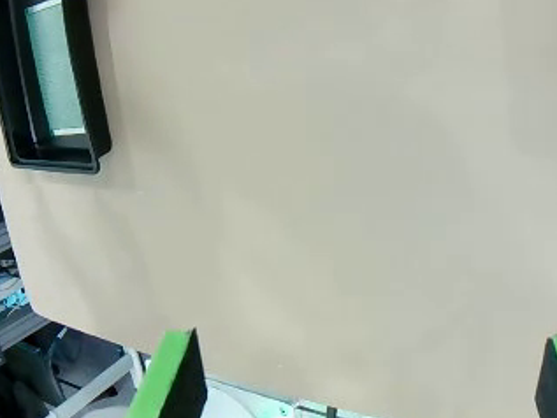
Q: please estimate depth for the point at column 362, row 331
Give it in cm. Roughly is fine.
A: around 44 cm
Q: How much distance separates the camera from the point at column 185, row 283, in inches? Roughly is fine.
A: around 21 in
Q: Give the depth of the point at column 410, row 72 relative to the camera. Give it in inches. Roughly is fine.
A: around 14 in
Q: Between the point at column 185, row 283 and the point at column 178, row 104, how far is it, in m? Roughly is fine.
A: around 0.16 m
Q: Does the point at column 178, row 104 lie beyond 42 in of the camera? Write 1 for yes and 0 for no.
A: 0
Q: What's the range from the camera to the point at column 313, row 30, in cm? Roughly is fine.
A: around 38 cm
